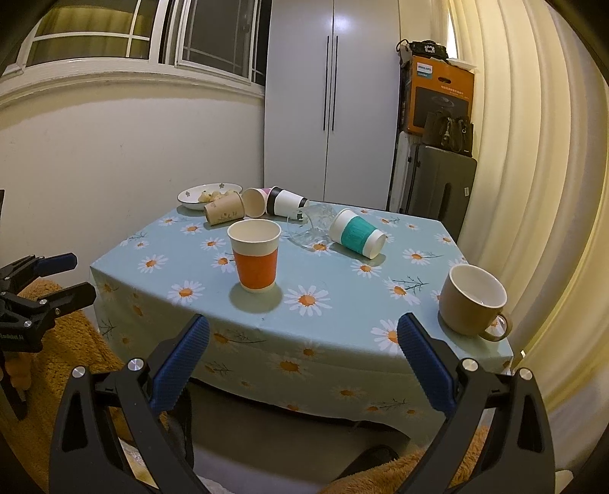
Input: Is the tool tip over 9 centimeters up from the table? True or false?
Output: True
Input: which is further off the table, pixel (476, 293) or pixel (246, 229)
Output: pixel (246, 229)
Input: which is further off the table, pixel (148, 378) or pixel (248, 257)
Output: pixel (148, 378)
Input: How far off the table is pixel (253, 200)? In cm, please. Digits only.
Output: 4.3
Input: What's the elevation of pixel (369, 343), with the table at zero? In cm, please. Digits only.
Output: 0.0
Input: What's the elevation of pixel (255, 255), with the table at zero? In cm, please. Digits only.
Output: 6.9
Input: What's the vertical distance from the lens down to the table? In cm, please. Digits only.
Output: 22.5
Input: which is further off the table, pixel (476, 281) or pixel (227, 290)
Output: pixel (476, 281)
